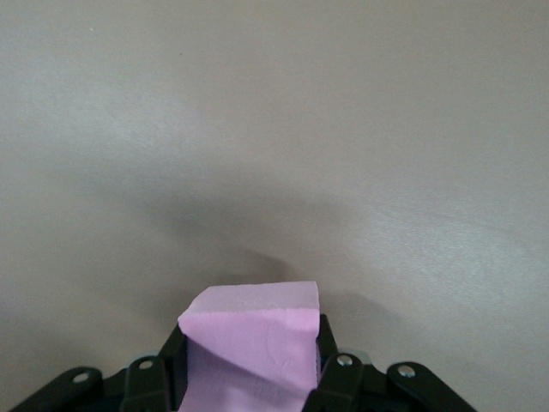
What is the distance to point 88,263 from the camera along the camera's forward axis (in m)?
0.257

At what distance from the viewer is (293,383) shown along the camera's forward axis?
0.134m

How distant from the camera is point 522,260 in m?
0.211

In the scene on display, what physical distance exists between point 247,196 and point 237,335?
0.397 ft

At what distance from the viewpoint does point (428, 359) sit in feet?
0.713

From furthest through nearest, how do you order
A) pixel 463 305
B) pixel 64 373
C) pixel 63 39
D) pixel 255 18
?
pixel 63 39 → pixel 255 18 → pixel 463 305 → pixel 64 373

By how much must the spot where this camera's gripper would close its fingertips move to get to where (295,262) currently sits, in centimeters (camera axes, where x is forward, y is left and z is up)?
(6.9, -2.4, 2.1)

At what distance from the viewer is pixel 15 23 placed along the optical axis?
277 millimetres

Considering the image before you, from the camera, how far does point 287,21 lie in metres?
0.240

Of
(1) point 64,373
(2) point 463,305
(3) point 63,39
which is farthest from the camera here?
(3) point 63,39

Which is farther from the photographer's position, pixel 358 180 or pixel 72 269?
pixel 72 269

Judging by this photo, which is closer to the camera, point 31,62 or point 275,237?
point 275,237

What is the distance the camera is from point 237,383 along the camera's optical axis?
0.447 feet

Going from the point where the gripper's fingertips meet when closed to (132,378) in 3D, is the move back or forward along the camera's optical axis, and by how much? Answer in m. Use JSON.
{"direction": "back", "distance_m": 0.058}

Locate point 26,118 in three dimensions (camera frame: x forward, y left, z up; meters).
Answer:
(0.271, 0.207, 0.073)

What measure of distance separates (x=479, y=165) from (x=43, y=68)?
0.342 meters

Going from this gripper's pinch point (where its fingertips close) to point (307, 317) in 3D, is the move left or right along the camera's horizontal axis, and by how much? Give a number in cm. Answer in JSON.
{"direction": "right", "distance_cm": 2.3}

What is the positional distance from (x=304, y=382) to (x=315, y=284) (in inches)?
1.87

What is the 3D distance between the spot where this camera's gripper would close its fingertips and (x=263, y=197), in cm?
10.0

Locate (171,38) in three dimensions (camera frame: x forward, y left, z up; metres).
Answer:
(0.254, 0.081, 0.131)

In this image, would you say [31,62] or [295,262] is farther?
[31,62]

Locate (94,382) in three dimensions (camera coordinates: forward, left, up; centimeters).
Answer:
(10.3, 5.7, -5.5)

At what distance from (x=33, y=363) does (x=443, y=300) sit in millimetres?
312

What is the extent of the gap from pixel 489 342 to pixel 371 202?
0.117 metres

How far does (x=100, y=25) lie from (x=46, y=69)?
0.058 meters

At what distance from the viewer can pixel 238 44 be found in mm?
246

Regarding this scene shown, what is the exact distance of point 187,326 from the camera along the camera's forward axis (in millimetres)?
139
